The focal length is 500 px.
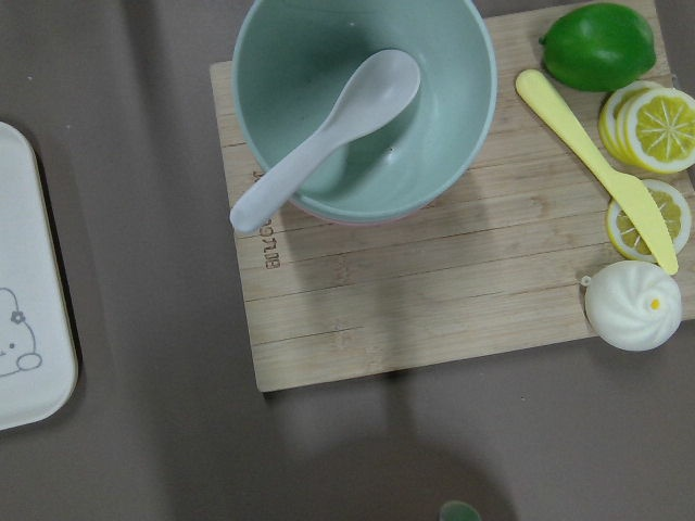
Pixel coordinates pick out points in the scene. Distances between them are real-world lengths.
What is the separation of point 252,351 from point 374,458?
116 millimetres

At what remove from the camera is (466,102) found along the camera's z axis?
277 mm

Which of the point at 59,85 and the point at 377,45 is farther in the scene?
the point at 59,85

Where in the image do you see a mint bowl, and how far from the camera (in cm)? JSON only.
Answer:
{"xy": [451, 109], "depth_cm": 28.8}

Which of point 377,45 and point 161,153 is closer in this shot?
point 377,45

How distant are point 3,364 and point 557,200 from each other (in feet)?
1.366

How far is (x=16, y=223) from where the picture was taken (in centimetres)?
36.9

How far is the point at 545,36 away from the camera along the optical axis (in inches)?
13.46

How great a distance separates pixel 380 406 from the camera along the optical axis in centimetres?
35.9

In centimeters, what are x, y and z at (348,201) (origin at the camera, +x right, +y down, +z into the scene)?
(0.0, -3.3, 28.6)

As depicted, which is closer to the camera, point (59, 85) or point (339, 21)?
point (339, 21)

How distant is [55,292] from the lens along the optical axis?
14.37 inches

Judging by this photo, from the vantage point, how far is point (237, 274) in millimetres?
366

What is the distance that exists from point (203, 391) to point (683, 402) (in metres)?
0.344

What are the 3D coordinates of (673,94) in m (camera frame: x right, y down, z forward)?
(0.226, -0.114, 0.346)

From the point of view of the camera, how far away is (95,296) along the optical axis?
1.200 feet

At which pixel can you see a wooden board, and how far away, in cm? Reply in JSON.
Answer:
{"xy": [413, 315], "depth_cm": 35.1}

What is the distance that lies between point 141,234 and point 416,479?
26.6cm

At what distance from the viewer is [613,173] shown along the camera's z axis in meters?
0.349
